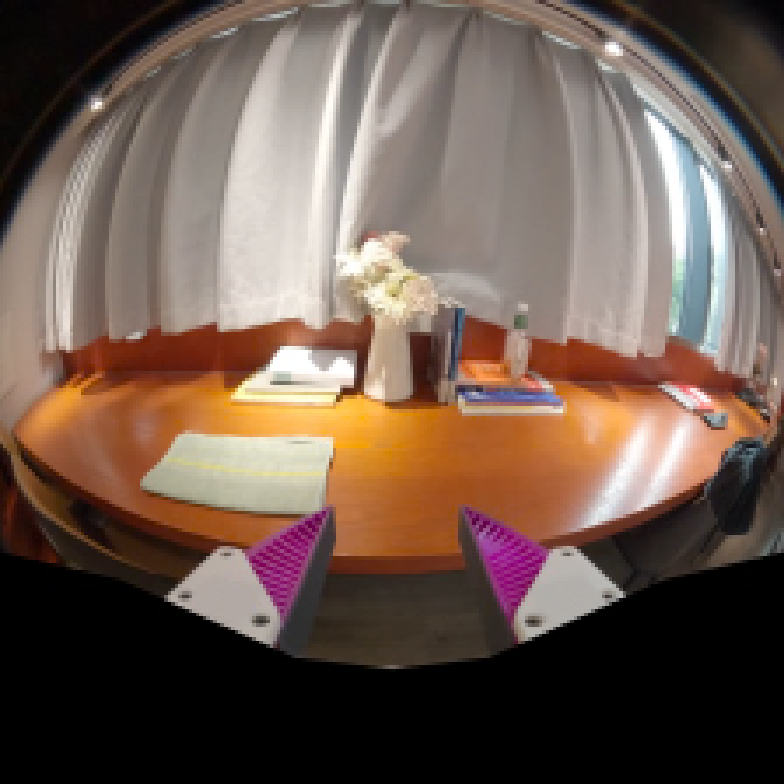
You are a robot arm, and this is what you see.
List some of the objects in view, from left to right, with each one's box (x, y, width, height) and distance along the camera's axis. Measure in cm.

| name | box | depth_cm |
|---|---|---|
| folded green cloth | [140, 434, 192, 80] | 46.9 |
| book | [266, 346, 91, 42] | 76.3 |
| white flower | [336, 231, 102, 95] | 61.7 |
| white vase | [364, 315, 49, 87] | 73.1 |
| book | [458, 360, 95, 32] | 81.6 |
| book | [462, 388, 102, 18] | 73.1 |
| clear plastic bottle | [504, 304, 28, 78] | 73.6 |

